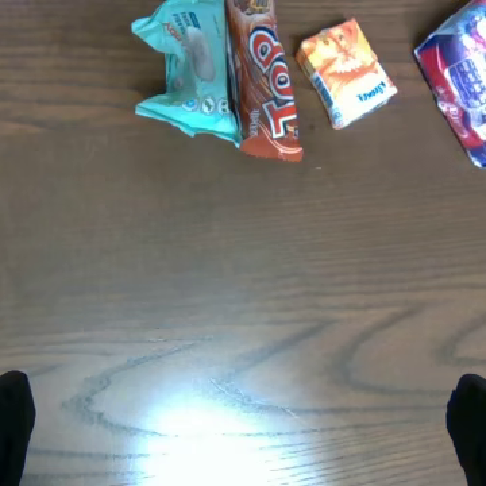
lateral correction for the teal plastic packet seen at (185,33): Left
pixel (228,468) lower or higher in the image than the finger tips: Lower
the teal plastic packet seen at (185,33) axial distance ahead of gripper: 11.1 in
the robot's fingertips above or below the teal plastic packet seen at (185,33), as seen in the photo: Below
